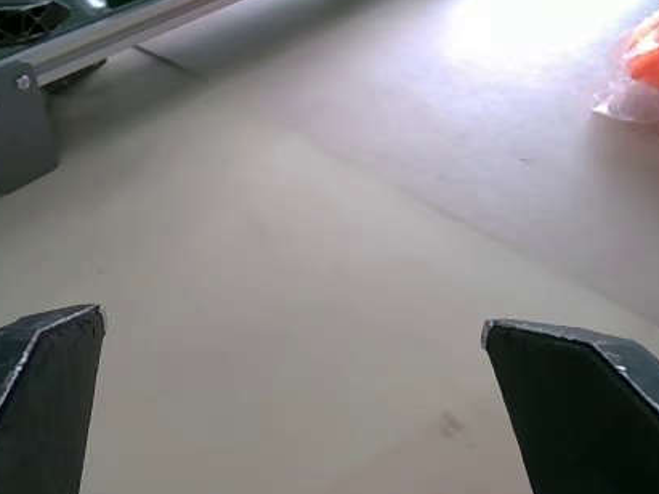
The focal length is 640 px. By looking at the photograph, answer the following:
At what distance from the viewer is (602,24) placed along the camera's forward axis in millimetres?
505

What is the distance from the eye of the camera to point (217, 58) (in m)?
0.448

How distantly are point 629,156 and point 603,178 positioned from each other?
0.028 meters

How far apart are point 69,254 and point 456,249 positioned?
7.29 inches

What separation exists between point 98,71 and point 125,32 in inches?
3.31

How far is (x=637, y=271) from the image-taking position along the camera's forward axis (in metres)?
0.307

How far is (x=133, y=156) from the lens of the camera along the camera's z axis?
35.7cm

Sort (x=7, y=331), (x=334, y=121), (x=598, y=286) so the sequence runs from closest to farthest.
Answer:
(x=7, y=331)
(x=598, y=286)
(x=334, y=121)

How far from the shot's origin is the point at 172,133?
377mm

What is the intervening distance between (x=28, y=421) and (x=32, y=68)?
0.294 m

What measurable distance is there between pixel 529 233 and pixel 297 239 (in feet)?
0.373

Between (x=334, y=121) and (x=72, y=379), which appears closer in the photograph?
(x=72, y=379)

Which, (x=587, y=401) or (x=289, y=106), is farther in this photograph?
(x=289, y=106)

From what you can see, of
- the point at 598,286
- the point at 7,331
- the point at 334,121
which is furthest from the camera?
the point at 334,121

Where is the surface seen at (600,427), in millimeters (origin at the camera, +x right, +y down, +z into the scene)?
(31, 21, 76)

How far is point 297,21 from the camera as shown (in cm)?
49.9

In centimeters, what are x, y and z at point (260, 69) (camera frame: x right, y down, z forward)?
(-4.8, -12.1, 44.1)

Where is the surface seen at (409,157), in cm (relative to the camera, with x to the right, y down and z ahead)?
(4.4, -5.0, 36.9)

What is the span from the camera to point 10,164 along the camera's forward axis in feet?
1.046

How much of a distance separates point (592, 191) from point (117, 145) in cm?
26.2

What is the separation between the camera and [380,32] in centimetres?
49.1

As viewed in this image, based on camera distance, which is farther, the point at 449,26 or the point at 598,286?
the point at 449,26

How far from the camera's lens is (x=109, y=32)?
344 millimetres
